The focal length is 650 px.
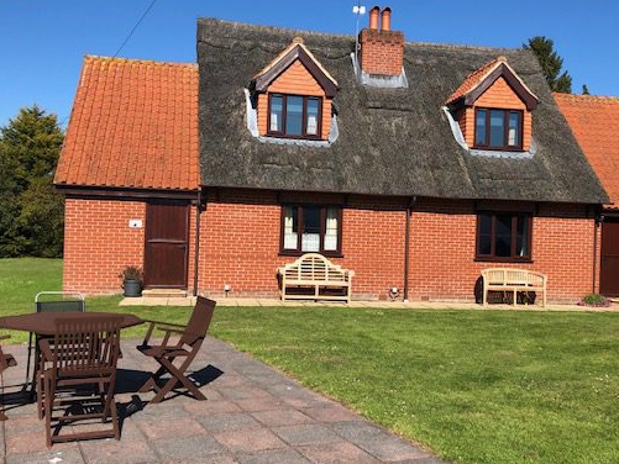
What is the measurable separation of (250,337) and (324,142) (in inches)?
332

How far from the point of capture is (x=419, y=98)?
65.0 ft

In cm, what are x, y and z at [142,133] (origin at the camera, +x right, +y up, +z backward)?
(-449, 264, -1751)

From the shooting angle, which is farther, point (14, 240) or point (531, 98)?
point (14, 240)

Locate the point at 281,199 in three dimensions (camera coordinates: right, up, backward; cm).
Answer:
(-74, 85, -1696)

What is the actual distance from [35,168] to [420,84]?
33940 mm

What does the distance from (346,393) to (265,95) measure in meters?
12.1

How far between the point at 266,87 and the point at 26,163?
112ft

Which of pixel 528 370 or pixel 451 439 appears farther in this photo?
pixel 528 370

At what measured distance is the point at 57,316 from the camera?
6.48 m

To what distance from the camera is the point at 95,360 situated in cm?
554

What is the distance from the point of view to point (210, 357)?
896 cm

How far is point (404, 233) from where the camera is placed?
57.8ft

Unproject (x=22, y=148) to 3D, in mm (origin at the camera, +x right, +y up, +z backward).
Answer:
(-20042, 5832, -45545)

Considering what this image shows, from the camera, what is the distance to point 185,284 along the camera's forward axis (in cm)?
1675

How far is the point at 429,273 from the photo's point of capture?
1781 cm

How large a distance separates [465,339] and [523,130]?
9974mm

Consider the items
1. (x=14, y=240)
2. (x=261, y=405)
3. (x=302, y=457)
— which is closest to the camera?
(x=302, y=457)

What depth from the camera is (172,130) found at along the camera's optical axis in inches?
703

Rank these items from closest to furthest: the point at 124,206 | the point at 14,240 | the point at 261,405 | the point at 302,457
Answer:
the point at 302,457 < the point at 261,405 < the point at 124,206 < the point at 14,240

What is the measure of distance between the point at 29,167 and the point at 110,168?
111 ft

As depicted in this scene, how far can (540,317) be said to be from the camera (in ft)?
48.8

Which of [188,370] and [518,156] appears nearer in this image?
[188,370]
